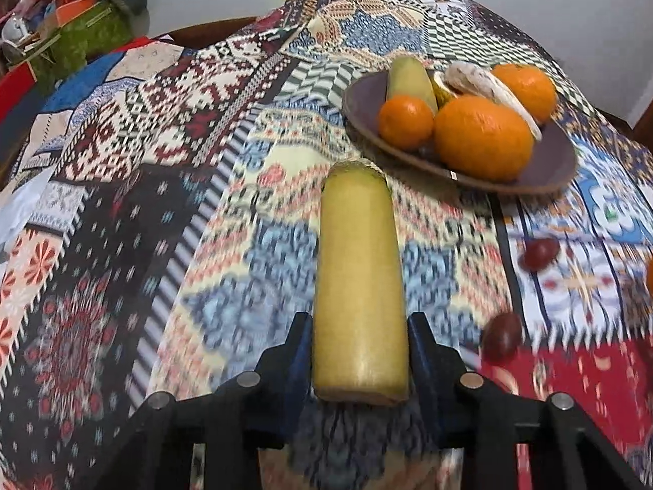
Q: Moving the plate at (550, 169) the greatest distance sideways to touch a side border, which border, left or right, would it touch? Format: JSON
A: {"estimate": "left"}
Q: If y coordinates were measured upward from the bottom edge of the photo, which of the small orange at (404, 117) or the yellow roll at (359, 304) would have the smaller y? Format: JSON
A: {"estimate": "the yellow roll"}
